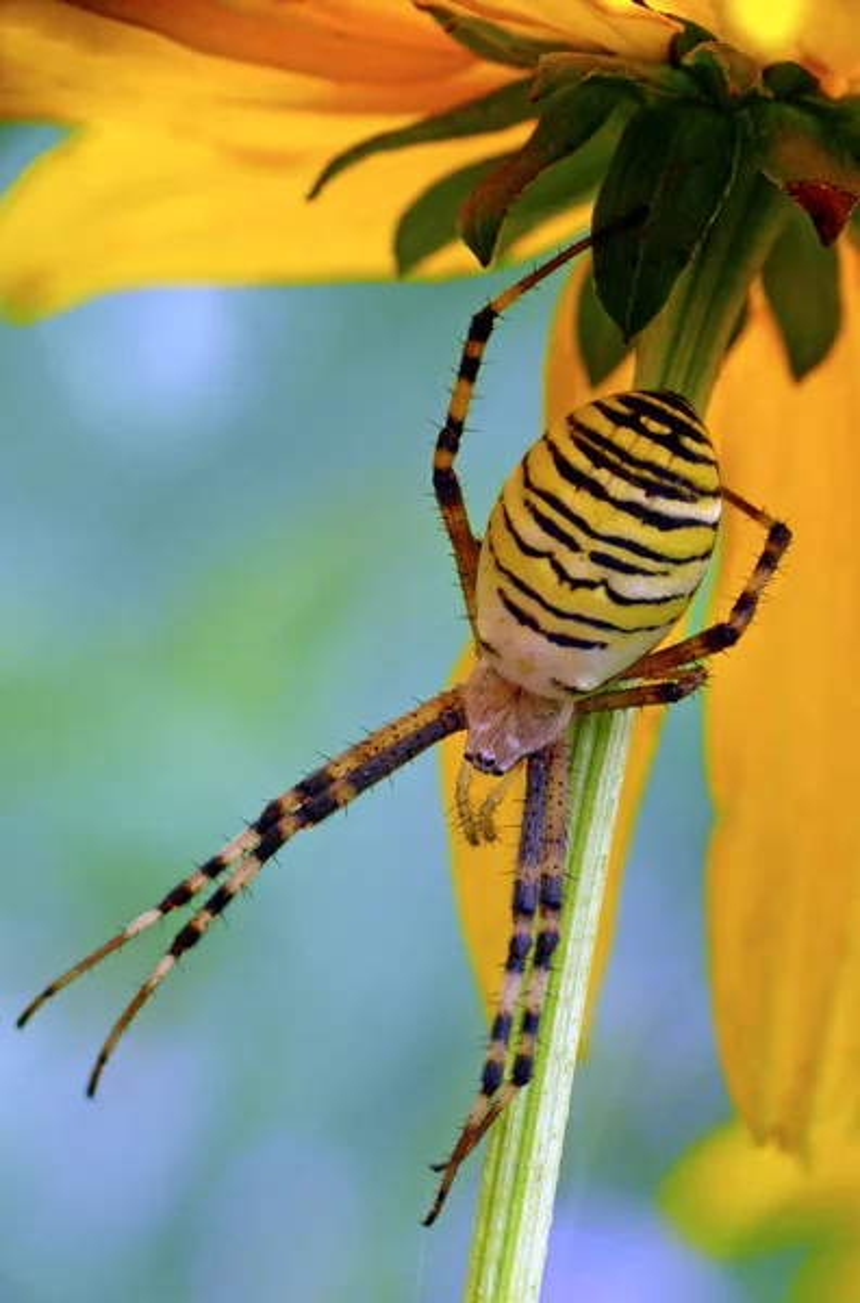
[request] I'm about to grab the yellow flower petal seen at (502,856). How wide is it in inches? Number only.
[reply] 0.4
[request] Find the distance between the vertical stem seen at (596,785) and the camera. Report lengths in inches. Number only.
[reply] 4.1
